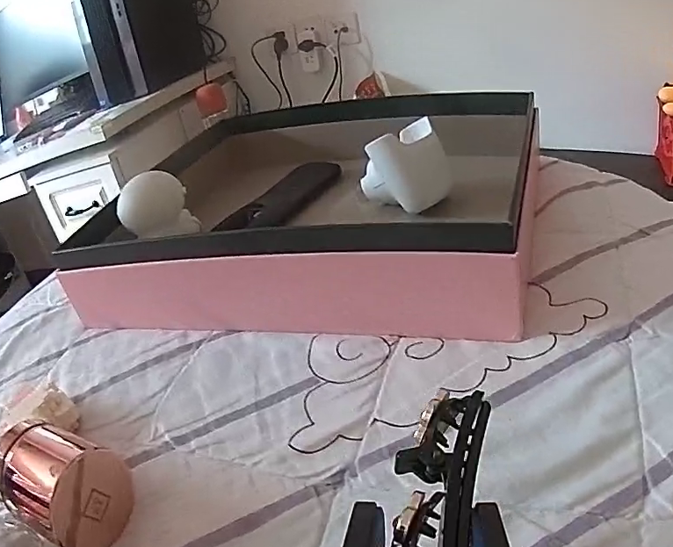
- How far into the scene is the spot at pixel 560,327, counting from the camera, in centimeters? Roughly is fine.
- Looks like 23 cm.
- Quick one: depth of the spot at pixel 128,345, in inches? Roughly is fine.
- Estimated at 12 in.
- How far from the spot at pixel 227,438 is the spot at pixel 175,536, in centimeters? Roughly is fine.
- It's about 5 cm.
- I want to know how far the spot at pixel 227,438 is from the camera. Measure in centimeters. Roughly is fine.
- It's roughly 22 cm from the lens.
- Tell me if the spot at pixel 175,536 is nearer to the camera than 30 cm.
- Yep.
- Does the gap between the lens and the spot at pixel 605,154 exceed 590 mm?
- Yep.
